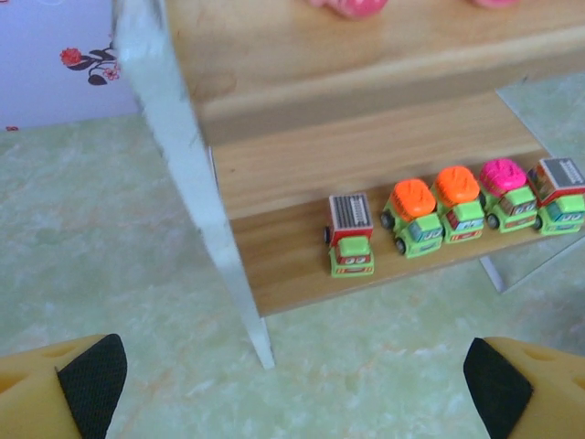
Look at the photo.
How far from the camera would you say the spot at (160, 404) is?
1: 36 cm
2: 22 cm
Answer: 1
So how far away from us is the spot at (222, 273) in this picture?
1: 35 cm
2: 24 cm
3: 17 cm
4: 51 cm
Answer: 3
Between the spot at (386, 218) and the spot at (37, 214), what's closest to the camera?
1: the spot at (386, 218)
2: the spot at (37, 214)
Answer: 1
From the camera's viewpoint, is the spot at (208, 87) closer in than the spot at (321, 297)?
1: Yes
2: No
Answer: 1
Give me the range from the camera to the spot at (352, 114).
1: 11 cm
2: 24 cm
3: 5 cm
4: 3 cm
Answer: 1
